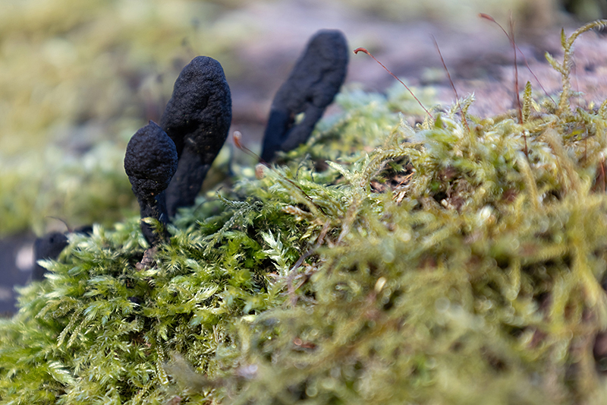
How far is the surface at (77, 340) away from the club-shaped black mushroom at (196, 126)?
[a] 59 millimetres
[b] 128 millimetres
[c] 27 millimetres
[a]
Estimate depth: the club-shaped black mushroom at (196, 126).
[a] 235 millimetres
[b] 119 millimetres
[b]
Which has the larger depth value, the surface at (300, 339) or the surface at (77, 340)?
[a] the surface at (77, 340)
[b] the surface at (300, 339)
[a]
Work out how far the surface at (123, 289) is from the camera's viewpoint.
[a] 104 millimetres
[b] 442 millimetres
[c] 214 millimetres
[a]
